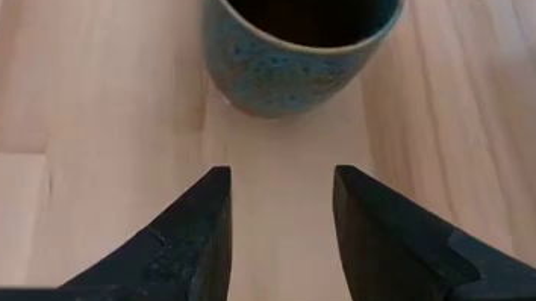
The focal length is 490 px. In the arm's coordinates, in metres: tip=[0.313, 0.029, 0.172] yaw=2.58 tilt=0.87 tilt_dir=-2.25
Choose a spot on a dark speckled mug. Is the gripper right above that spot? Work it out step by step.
Dark speckled mug: at (299, 3)
Where the gripper would land: (213, 295)
Gap right in the image ≈ 0.043 m
Gap up in the image ≈ 0.161 m
Image right, in the arm's axes = (cos(yaw), sin(yaw)) = (cos(2.58), sin(2.58)) = (-0.846, 0.533)
Image up, in the arm's axes = (-sin(yaw), cos(yaw)) = (-0.533, -0.846)
Move = gap right * image right + gap up * image up = 0.043 * (-0.846, 0.533) + 0.161 * (-0.533, -0.846) = (-0.122, -0.113) m
New position = tip + move = (0.313, 0.029) + (-0.122, -0.113) = (0.191, -0.084) m
Length of the move = sqrt((-0.122)^2 + (-0.113)^2) = 0.166 m
Lined up (within 0.02 m)? 0.166 >= 0.02, so no
